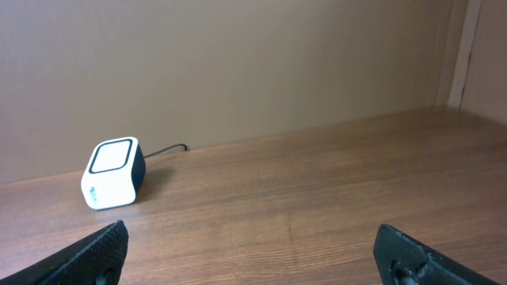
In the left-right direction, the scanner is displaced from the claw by 241 mm to the left.
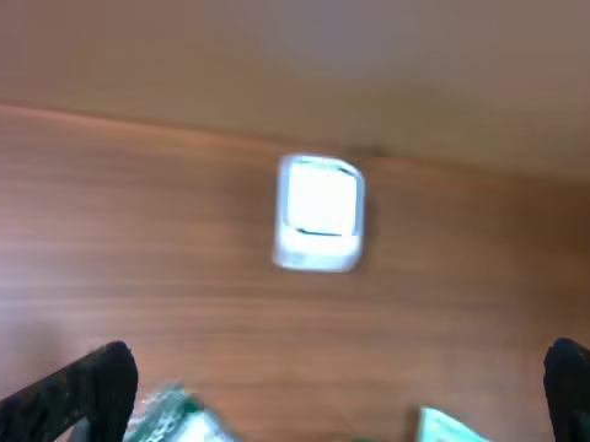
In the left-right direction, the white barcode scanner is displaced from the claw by 26 mm to the left.
